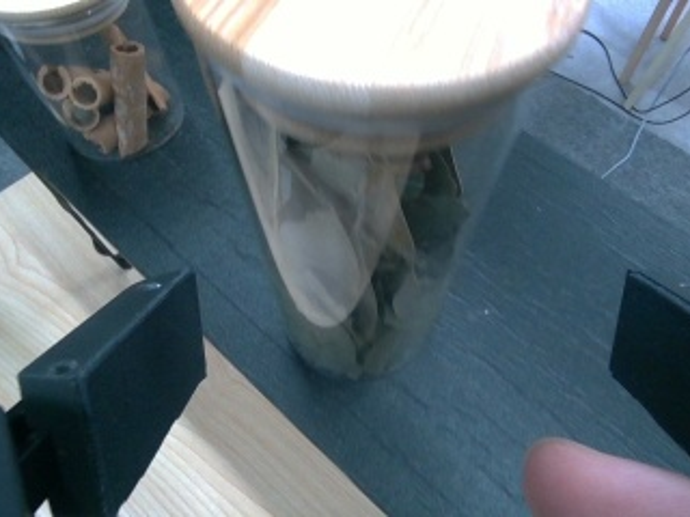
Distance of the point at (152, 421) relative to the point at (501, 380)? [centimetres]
13.4 cm
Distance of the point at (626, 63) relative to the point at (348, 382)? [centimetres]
169.4 cm
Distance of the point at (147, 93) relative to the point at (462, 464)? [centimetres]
20.2 cm
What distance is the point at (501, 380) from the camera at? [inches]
6.9 in
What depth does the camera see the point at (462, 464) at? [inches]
6.3 in
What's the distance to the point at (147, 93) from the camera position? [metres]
0.214 m
